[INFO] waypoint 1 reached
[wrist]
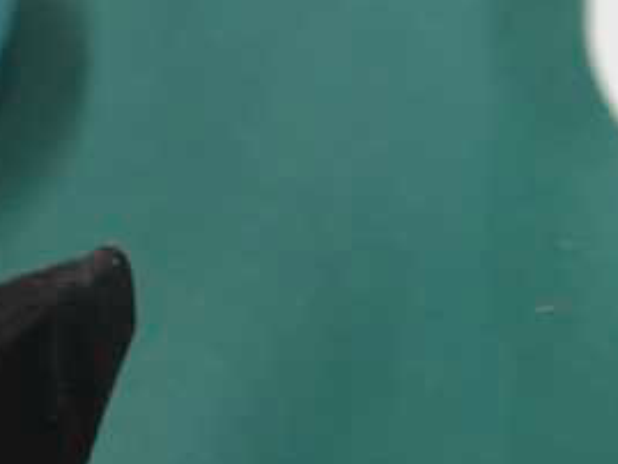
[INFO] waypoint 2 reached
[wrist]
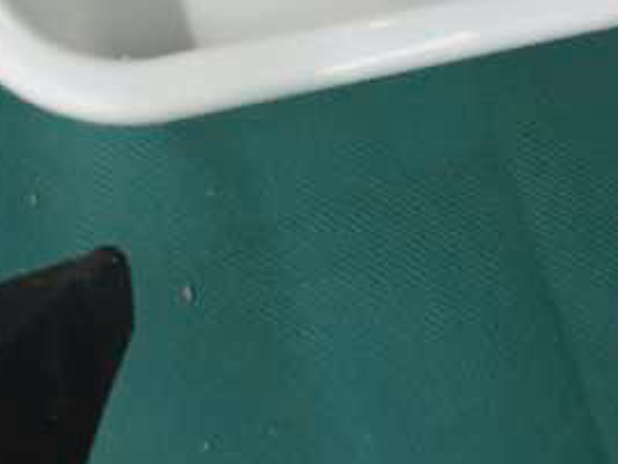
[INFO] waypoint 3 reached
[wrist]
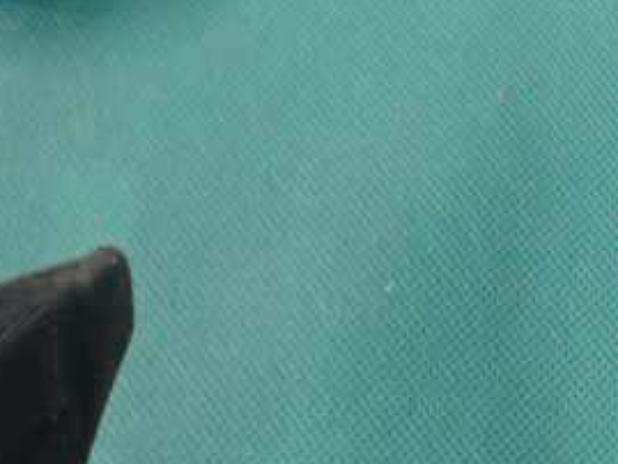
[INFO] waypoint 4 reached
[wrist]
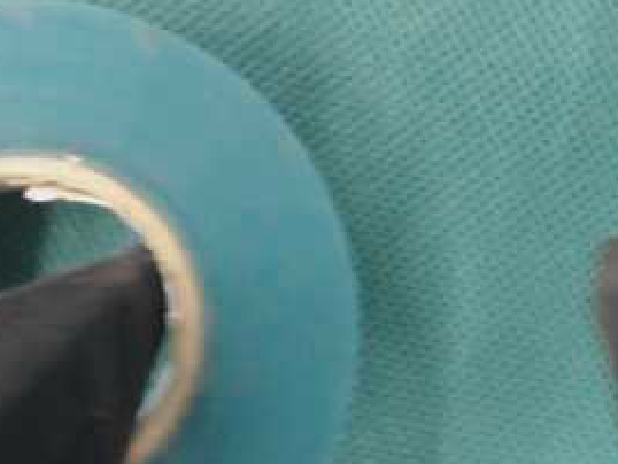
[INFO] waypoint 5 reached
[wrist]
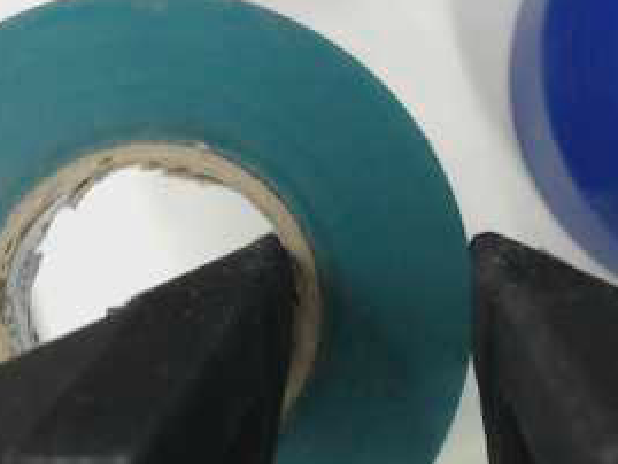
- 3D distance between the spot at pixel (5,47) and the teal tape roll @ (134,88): 0.5 inches
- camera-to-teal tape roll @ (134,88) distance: 6.1 inches
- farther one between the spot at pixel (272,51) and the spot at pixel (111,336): the spot at pixel (272,51)
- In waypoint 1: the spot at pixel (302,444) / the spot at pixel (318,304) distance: 1.0 inches
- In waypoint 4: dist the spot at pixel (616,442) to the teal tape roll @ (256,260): 2.1 inches
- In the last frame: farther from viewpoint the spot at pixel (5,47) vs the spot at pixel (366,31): the spot at pixel (366,31)
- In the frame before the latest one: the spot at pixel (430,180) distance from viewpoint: 7.3 inches
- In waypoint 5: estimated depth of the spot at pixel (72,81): 6.1 inches
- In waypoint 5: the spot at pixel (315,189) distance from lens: 6.0 inches
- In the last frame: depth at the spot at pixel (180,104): 6.1 inches
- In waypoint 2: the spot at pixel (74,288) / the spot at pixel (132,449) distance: 5.1 inches
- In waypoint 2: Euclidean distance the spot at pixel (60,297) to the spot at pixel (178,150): 5.9 inches
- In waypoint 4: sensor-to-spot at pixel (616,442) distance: 7.4 inches
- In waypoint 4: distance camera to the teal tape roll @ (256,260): 6.5 inches
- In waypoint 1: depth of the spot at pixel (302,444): 10.3 inches
